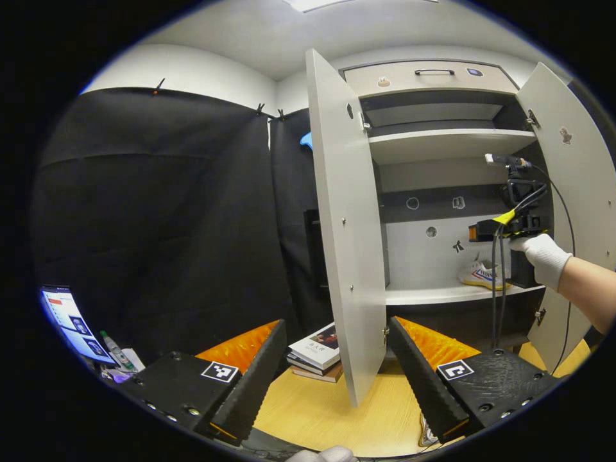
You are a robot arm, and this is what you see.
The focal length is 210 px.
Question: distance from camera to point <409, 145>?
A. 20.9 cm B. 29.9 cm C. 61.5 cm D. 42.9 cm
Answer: D

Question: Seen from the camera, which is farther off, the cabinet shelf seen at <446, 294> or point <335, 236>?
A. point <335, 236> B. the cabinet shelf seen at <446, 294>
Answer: B

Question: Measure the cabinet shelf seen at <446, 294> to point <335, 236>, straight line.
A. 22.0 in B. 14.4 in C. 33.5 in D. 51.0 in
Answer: B

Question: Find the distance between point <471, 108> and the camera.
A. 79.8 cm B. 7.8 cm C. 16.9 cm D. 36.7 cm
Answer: D

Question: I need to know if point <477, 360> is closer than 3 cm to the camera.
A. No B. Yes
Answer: A

